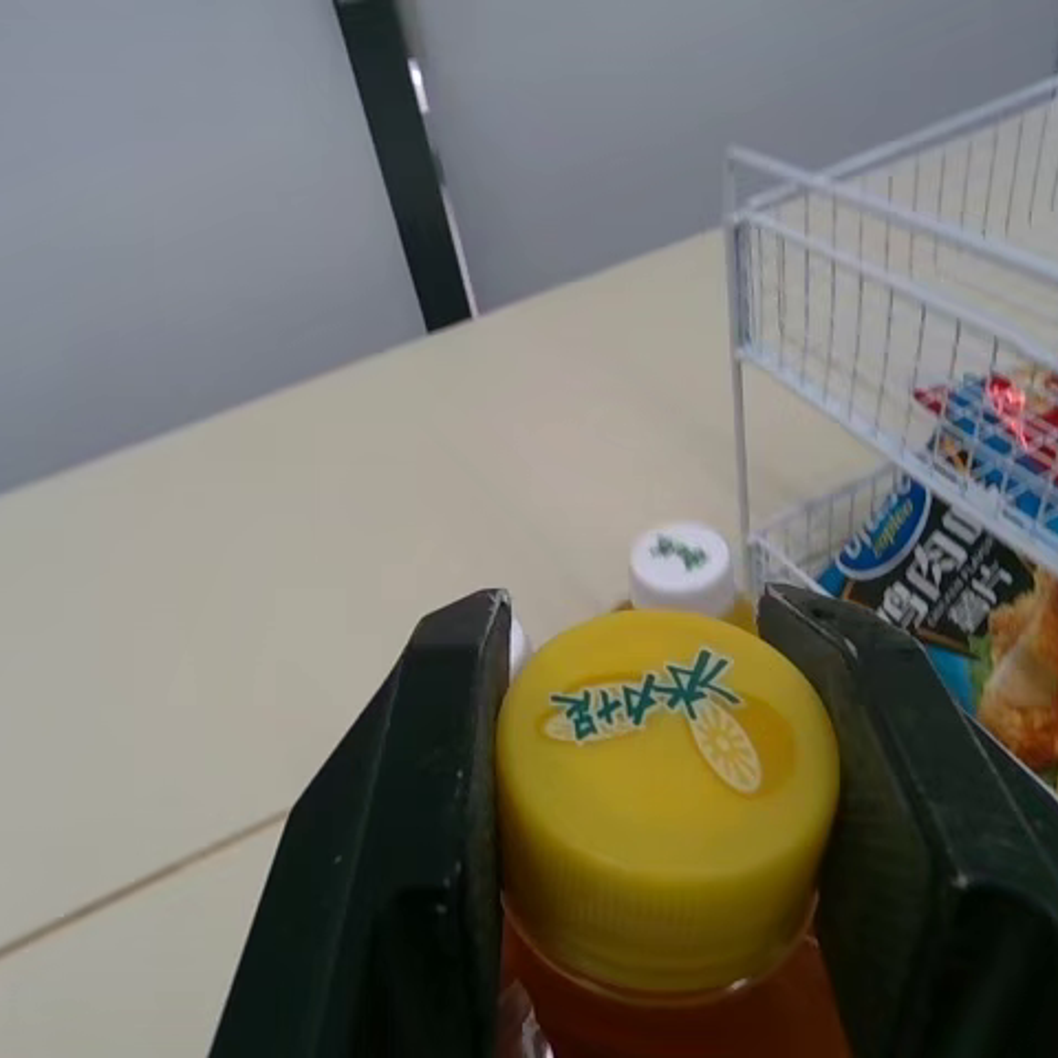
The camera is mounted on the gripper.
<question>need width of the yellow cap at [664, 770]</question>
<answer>About 2.8 centimeters</answer>
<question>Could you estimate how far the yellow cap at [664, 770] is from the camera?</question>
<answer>About 7.3 centimeters</answer>
